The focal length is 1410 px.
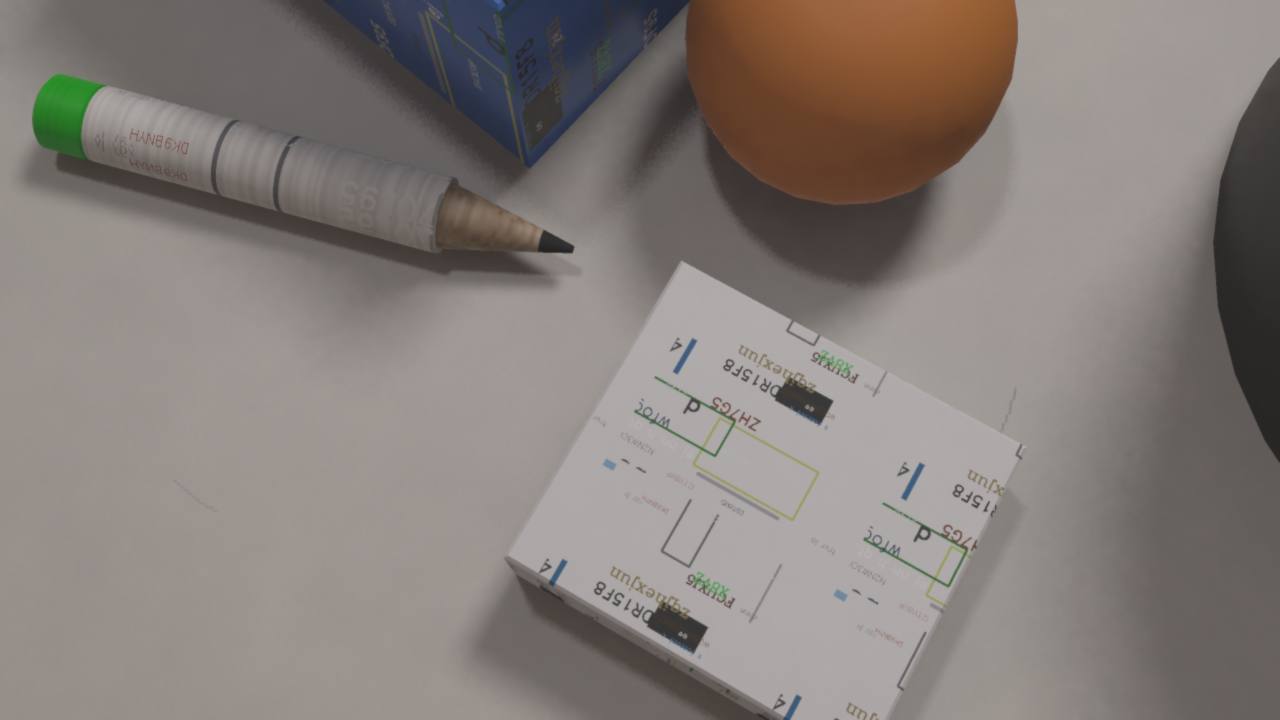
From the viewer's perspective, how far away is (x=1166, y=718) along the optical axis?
317mm

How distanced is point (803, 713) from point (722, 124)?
0.128 meters

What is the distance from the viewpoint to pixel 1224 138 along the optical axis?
35.4cm

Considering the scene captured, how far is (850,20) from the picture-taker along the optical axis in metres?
0.289

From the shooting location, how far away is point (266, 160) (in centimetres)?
33.3

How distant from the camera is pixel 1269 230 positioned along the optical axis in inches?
12.32

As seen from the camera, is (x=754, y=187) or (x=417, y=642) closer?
(x=417, y=642)

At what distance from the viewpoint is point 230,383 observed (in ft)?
1.109

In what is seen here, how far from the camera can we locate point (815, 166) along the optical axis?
1.005 feet

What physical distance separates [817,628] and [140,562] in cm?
15.6

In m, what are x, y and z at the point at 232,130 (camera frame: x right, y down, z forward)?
(-0.097, -0.055, 0.336)

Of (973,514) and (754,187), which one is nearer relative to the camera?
(973,514)

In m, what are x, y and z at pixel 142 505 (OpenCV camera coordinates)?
(-0.116, 0.034, 0.330)

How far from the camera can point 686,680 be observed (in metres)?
0.319

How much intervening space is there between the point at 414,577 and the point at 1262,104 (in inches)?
9.06

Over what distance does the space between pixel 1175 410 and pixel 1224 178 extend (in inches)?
2.39

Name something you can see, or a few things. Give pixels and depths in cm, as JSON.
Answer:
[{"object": "marker", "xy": [276, 170], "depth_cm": 33.3}]

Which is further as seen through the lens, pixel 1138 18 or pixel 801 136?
pixel 1138 18
